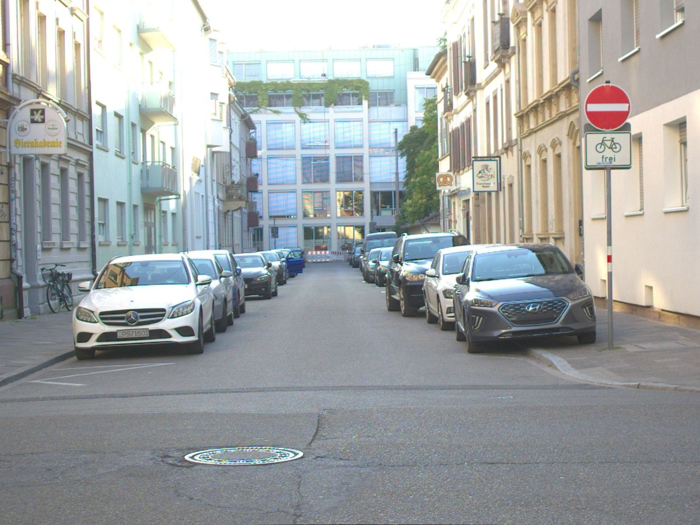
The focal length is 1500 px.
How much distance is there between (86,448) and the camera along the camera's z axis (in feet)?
35.1

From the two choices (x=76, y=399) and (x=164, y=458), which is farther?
(x=76, y=399)

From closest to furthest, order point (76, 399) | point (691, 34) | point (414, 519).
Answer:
point (414, 519), point (76, 399), point (691, 34)

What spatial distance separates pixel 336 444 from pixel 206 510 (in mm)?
2620

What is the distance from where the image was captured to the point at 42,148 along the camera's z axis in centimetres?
3026

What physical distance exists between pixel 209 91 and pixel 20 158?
42.4 metres

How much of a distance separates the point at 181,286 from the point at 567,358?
6.17 metres

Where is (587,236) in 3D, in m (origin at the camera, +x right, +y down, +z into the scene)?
(5.27, -0.58, 33.19)

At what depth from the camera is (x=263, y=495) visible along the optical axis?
337 inches

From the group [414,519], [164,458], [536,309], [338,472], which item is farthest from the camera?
[536,309]

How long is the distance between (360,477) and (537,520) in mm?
1657

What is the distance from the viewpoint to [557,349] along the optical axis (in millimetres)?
20399

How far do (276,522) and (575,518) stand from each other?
156cm

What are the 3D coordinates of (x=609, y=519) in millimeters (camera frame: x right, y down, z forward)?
(1362, 1342, 7864)

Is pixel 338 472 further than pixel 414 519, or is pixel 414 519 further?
pixel 338 472

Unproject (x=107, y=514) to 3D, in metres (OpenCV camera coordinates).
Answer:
(-1.31, 1.35, 8.10)

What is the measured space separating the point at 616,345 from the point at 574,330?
0.65 meters

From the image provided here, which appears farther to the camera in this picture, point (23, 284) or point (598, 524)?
point (23, 284)

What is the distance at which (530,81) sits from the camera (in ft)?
137

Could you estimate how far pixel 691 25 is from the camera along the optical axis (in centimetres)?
2315

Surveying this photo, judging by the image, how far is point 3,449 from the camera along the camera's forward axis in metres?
10.8

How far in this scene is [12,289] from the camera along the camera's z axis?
1157 inches

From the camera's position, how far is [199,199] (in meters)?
66.7
